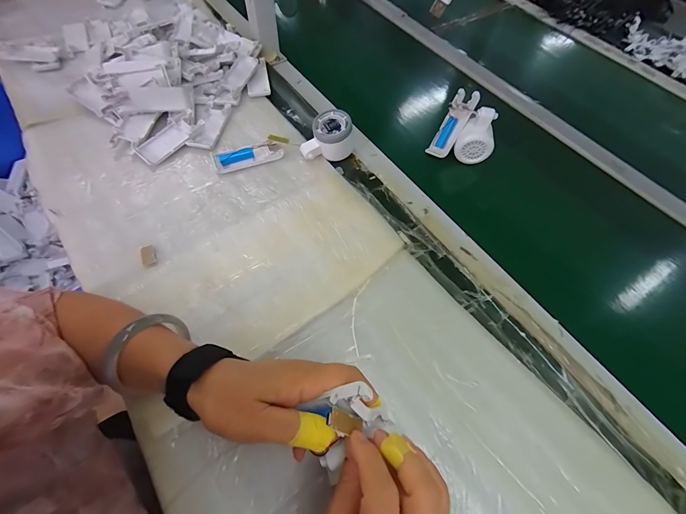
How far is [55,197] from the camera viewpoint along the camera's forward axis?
0.43 meters

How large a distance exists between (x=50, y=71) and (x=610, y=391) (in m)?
0.96

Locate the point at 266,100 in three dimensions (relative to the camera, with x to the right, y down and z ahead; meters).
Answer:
(-0.134, -0.273, 0.553)

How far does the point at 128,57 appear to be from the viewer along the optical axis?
50.7cm

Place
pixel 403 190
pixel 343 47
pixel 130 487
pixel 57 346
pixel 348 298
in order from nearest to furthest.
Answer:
pixel 57 346
pixel 130 487
pixel 348 298
pixel 403 190
pixel 343 47

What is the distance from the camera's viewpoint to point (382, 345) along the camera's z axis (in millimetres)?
363

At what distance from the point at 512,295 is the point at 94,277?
50.8 centimetres

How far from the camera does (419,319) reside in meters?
0.38

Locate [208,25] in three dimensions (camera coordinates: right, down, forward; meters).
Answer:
(-0.254, -0.438, 0.600)

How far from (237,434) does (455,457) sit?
0.22 metres

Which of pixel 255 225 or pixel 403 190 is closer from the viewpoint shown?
pixel 255 225

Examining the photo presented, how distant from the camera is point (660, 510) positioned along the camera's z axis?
0.937ft

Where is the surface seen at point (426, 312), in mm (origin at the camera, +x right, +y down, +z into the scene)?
(101, 67, 384)

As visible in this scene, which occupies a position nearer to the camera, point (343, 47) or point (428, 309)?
point (428, 309)

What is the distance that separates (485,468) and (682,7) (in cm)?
125.0

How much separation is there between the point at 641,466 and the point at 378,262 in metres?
0.33

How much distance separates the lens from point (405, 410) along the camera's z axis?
33.2cm

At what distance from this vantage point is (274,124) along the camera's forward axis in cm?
54.5

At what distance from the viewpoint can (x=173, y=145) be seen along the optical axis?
477 mm

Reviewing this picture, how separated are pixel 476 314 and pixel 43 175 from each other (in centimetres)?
60.9

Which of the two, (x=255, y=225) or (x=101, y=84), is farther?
(x=101, y=84)

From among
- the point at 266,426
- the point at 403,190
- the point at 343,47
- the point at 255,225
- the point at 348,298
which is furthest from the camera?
the point at 343,47

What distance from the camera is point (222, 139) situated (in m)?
0.50
